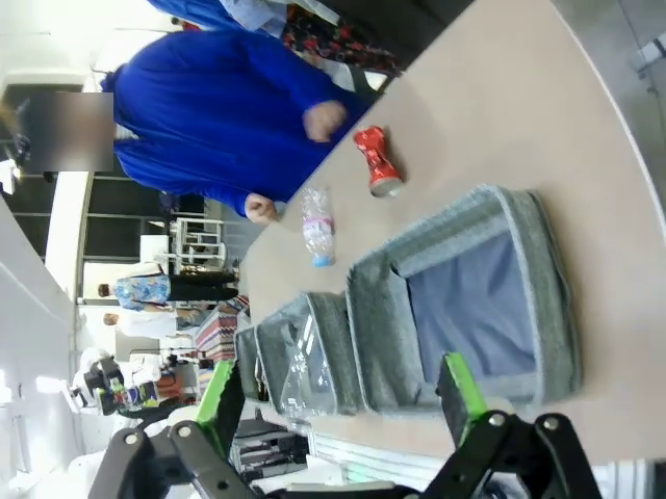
Distance of the spot at pixel (496,93) from the lens?

around 0.40 m

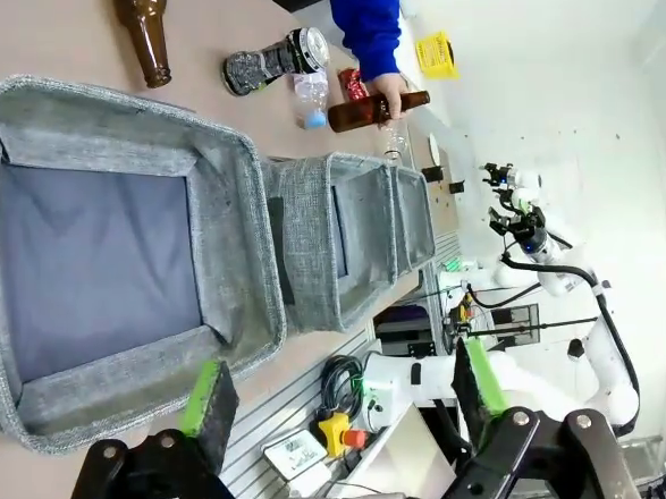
Distance of the spot at pixel (0,102) from the lens?

around 0.18 m

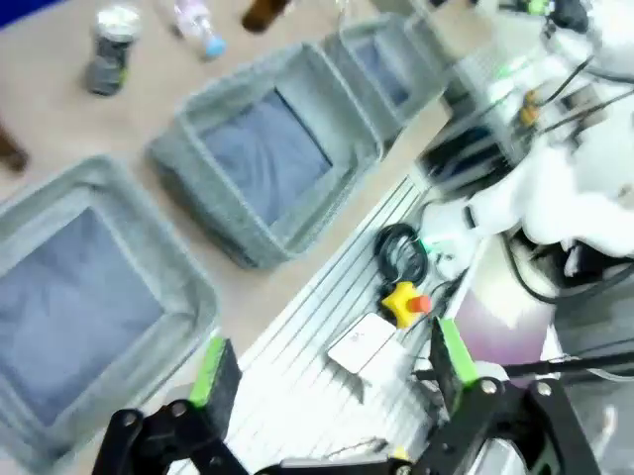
Distance of the spot at pixel (104,459) from the lens?

around 0.07 m

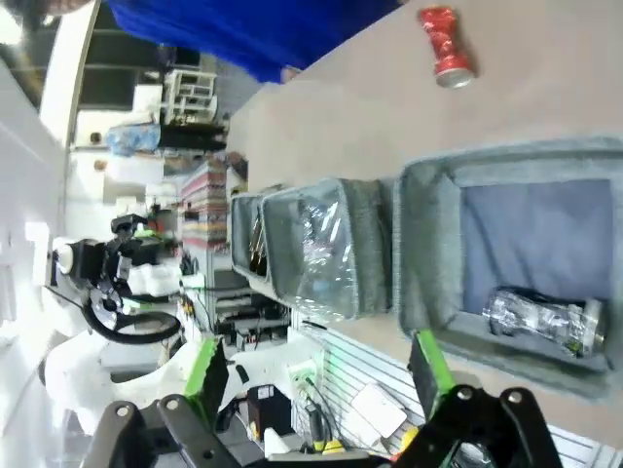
Distance of the spot at pixel (75,200) from the lens?

around 4.70 m

